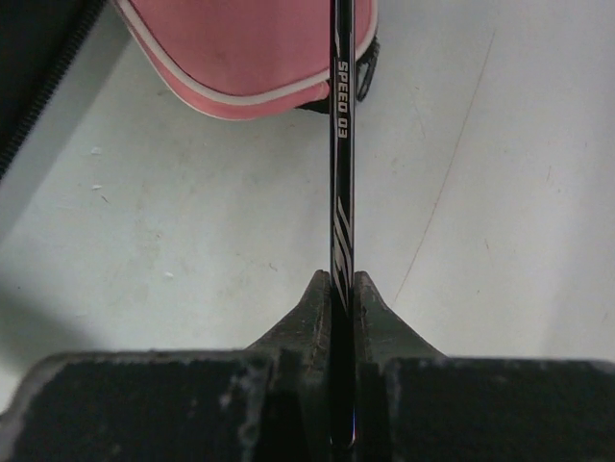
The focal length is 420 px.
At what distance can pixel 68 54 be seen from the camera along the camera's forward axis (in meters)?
0.158

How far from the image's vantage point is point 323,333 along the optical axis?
9.3 centimetres

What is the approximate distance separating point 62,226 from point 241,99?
0.265ft

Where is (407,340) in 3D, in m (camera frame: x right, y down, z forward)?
(0.021, 0.023, 0.085)

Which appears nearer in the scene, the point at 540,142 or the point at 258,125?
the point at 258,125

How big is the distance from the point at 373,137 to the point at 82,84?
4.79 inches

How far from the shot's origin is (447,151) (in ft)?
0.694

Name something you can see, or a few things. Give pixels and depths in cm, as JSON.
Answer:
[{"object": "black racket", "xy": [341, 144], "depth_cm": 9.9}]

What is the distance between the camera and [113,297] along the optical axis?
165 mm

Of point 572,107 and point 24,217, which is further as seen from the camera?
point 572,107

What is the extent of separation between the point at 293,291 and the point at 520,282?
0.135m

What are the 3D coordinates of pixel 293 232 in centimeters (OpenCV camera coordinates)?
(-0.6, 0.1, 18.7)

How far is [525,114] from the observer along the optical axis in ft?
0.748

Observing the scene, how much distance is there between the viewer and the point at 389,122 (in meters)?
0.201

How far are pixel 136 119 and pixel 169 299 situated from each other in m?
0.072

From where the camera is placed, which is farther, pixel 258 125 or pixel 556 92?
pixel 556 92

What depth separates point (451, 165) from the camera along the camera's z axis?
8.35 inches

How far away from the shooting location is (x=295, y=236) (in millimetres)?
187
